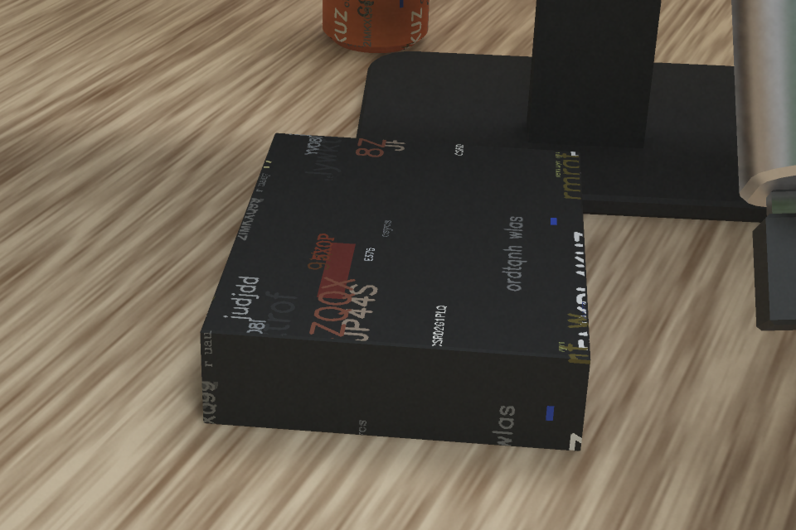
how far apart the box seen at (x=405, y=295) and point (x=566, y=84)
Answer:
211 millimeters.
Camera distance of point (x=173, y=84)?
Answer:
802 millimeters.
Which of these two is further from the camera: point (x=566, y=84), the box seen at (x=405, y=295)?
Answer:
Point (x=566, y=84).
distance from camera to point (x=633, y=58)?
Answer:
703 millimeters.
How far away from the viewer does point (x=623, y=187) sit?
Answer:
687 millimeters.
